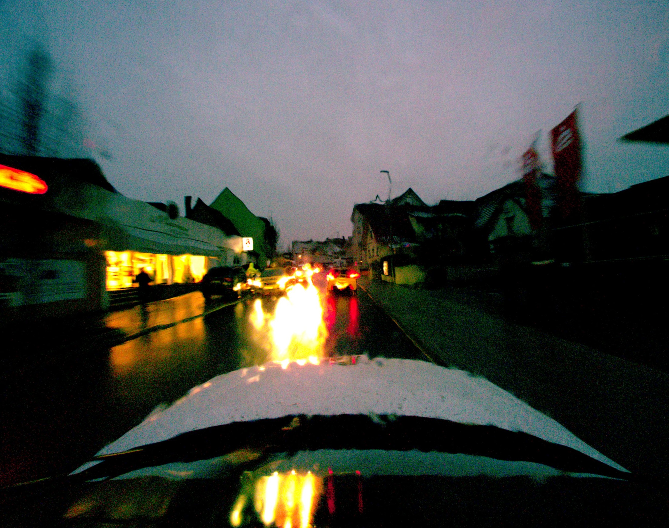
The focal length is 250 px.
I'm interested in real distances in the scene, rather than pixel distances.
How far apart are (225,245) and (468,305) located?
67.3ft

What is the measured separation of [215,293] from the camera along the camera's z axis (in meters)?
12.2

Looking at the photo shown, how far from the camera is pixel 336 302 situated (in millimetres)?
13021

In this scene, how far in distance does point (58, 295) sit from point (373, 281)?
684 inches

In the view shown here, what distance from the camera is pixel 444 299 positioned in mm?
9182

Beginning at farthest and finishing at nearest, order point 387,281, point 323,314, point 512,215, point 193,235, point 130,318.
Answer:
point 512,215 → point 387,281 → point 193,235 → point 130,318 → point 323,314

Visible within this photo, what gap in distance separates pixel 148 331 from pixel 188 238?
1170 centimetres

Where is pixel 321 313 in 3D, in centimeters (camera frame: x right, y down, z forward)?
(-57, 159, 789)

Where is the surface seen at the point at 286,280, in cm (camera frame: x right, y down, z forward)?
(-312, 107, 1477)

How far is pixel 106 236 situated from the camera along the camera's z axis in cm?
1054

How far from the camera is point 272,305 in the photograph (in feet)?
46.1

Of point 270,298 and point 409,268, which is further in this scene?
point 409,268

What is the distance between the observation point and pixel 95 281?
10101 mm

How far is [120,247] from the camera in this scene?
10570 mm

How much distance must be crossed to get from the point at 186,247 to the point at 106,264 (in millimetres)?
4230

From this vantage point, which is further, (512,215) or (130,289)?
(512,215)

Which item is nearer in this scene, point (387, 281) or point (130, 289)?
point (130, 289)

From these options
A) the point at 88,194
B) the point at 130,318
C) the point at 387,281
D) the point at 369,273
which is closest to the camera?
the point at 130,318

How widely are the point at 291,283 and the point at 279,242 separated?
9975mm

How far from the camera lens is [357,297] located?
13.1m

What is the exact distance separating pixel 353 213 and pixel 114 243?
41.7m

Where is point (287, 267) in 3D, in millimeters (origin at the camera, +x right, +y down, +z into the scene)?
(-3284, 331, 15880)

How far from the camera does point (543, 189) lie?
11389 mm
